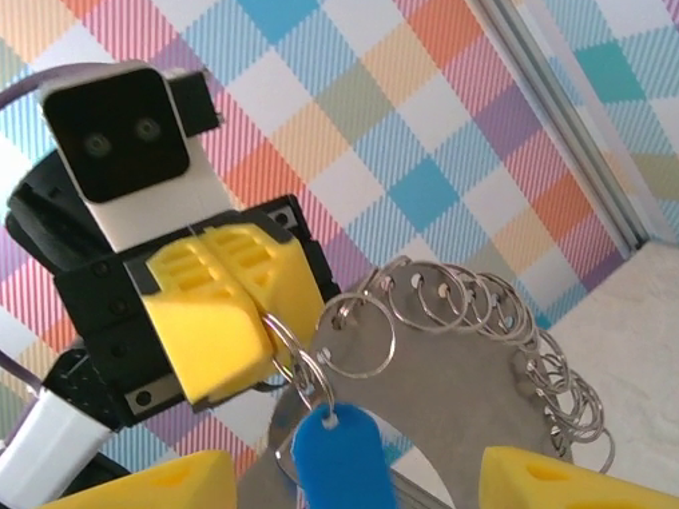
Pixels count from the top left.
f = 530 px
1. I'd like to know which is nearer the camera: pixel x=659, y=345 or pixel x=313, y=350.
pixel x=313, y=350
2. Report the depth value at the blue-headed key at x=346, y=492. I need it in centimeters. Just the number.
13.0
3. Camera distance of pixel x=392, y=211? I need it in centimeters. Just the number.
81.7
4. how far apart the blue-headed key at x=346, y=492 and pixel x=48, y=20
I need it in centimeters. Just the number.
75.2
